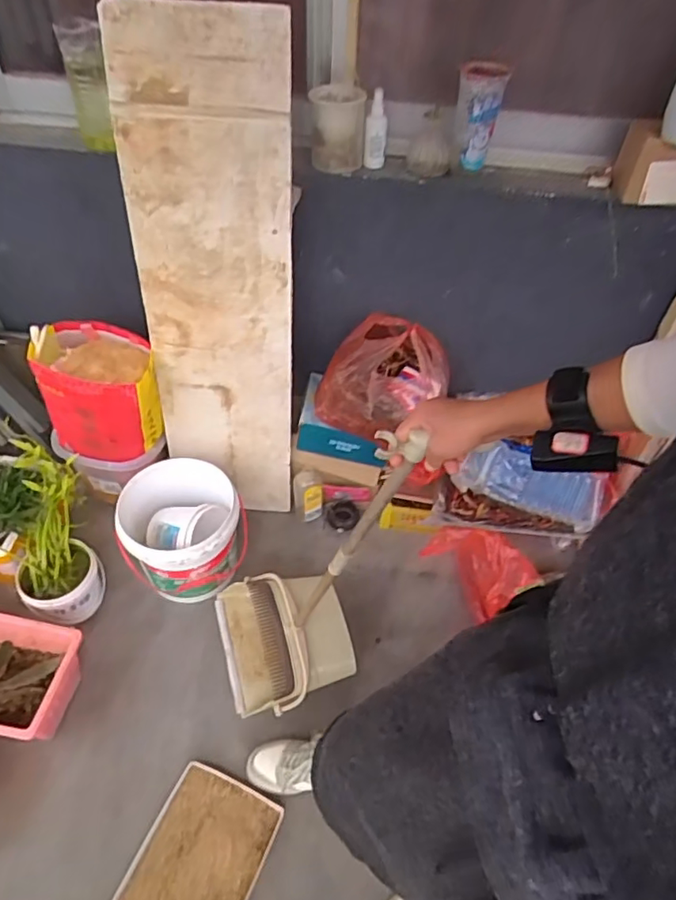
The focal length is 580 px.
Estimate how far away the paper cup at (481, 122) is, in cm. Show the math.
Edge pixels: (495, 61), (463, 169)
Physical span ≈ 20.6 cm
Span in pixels = √((495 - 463)² + (169 - 61)²) = 113 px
Distance = focal length × physical span / span in pixels = 580 × 20.6 / 113 = 105.7 cm
